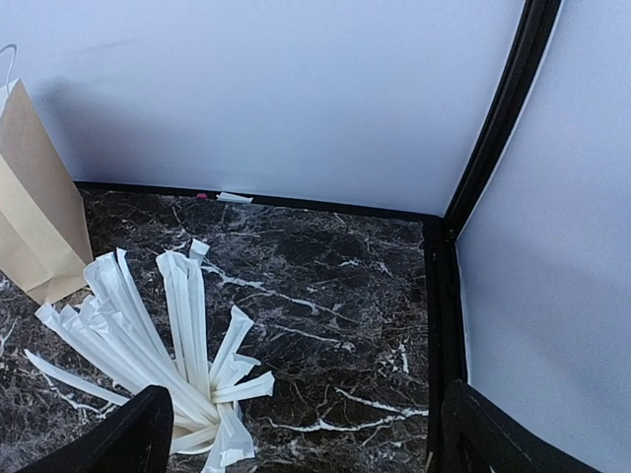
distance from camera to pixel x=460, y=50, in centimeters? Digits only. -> 33.5
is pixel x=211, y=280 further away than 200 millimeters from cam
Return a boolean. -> true
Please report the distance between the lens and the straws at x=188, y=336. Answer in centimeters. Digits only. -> 23.3
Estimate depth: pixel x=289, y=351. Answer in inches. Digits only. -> 15.6
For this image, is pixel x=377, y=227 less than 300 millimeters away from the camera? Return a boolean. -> false
